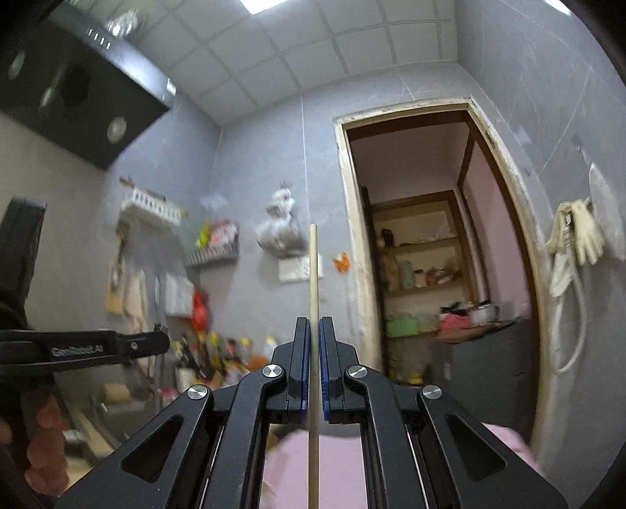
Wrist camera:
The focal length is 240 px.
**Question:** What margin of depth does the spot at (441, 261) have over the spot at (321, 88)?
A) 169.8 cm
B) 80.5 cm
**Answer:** B)

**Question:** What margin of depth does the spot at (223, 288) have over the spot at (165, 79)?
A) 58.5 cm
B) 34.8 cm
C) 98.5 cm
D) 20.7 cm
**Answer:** A)

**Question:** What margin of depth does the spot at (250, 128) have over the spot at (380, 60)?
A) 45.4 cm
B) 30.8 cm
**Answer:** B)

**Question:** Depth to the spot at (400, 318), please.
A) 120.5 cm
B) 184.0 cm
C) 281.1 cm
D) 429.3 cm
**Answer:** B)

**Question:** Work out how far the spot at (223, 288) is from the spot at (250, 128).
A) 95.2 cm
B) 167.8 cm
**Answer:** A)

